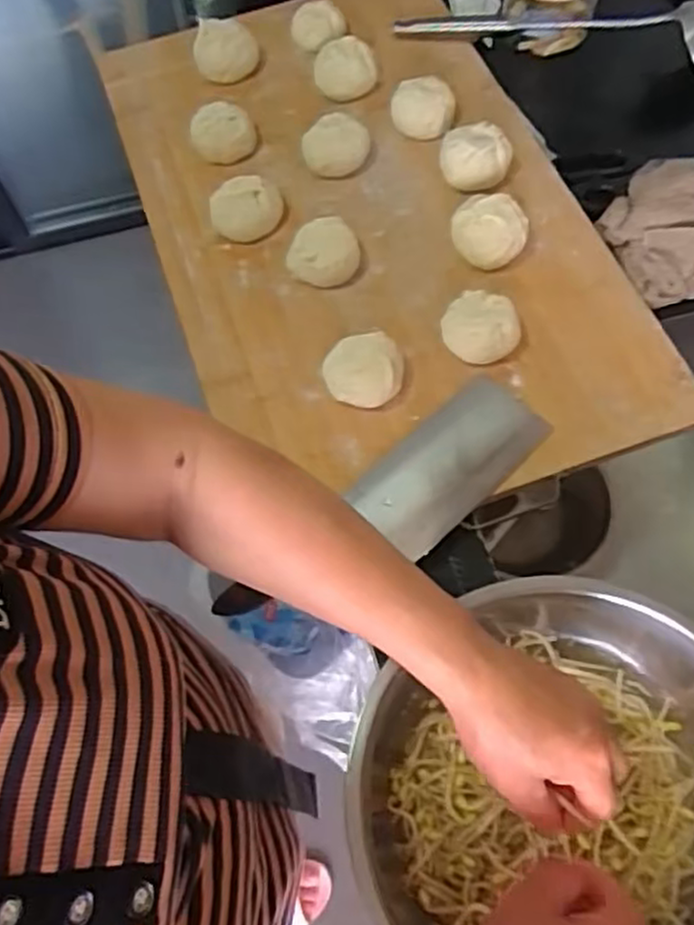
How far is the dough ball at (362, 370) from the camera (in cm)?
59.7
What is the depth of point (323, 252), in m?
0.634
